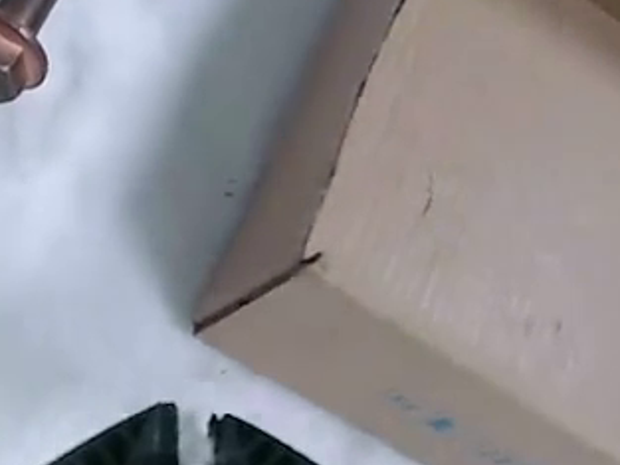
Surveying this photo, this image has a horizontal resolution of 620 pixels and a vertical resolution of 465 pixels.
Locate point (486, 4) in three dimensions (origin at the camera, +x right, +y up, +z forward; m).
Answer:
(0.046, 0.059, 0.244)

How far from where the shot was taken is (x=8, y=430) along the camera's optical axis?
0.527ft

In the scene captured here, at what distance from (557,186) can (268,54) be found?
0.277ft

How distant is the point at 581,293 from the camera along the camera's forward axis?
0.233 metres

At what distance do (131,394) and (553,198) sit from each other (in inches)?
4.86

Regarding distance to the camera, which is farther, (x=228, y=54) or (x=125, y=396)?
(x=228, y=54)

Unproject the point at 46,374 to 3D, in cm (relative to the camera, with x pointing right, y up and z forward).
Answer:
(-5.0, -2.7, 16.7)

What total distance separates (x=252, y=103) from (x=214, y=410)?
70 millimetres

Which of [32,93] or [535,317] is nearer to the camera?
[32,93]

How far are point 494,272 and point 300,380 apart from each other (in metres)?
0.066

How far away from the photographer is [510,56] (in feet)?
0.797

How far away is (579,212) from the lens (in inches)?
9.46

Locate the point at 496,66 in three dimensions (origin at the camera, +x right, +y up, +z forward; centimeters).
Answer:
(4.8, 4.3, 24.0)

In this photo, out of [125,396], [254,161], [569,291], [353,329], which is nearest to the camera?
[353,329]

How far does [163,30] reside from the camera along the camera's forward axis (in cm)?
19.9

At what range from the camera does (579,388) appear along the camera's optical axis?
22.5 cm

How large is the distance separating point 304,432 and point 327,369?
0.082ft

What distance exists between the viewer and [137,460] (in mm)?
115

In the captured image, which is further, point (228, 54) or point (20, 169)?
point (228, 54)

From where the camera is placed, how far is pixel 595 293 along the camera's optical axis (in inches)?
9.27

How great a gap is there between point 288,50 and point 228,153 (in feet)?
0.104

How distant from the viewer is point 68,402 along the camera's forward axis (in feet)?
0.548

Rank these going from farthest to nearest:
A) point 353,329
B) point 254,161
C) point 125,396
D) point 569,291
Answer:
point 569,291
point 254,161
point 125,396
point 353,329
